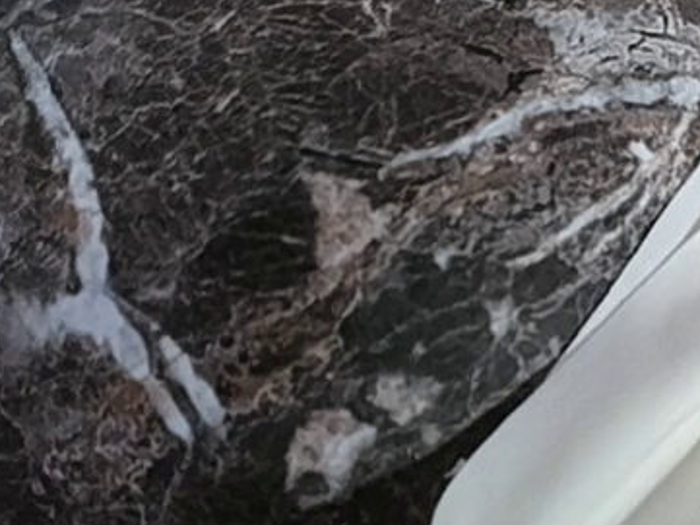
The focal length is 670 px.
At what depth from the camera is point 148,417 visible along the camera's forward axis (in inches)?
3.79

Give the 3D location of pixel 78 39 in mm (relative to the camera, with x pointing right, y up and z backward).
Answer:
(-43, 35, -96)

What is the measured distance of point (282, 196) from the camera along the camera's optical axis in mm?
100

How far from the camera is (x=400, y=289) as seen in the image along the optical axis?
10.2 cm

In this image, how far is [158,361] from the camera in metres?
0.097

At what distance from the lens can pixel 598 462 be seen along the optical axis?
99 millimetres

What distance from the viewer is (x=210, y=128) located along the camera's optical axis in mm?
99

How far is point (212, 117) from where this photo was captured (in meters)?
0.099

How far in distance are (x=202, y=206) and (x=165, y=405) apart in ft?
0.100

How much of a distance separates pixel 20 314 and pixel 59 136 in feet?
0.090

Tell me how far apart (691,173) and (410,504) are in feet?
0.254

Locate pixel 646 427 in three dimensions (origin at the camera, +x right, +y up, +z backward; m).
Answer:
(0.049, -0.027, -0.101)

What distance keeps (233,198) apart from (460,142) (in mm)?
37

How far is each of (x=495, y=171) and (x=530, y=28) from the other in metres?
0.027

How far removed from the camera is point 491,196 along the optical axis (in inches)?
4.11

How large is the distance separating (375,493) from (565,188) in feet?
0.193

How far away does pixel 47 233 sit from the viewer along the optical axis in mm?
95

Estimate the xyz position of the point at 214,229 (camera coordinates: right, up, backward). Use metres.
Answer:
(-0.020, 0.005, -0.098)
